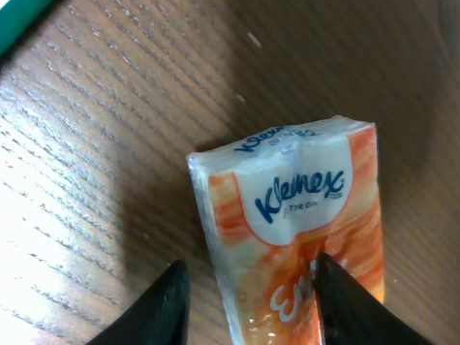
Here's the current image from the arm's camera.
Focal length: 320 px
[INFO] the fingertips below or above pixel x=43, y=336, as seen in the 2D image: Above.
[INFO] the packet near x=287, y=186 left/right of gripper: Right.
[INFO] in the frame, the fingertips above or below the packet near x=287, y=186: Below.
